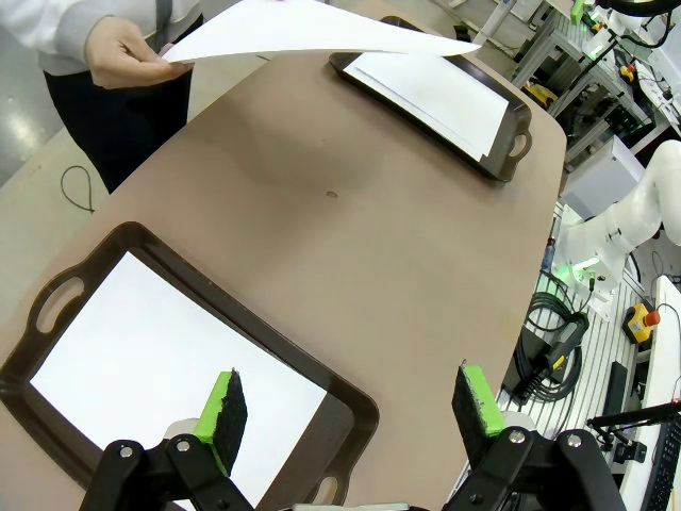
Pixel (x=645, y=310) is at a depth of 82 cm.
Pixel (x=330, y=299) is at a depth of 48 cm.
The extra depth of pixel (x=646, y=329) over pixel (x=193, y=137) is 27 cm.
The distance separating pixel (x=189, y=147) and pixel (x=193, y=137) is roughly 2 cm.
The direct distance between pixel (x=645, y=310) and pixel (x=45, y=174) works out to 225 cm.
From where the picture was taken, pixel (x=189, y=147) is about 51 cm away.
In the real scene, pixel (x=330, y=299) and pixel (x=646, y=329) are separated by 90 cm, point to point.
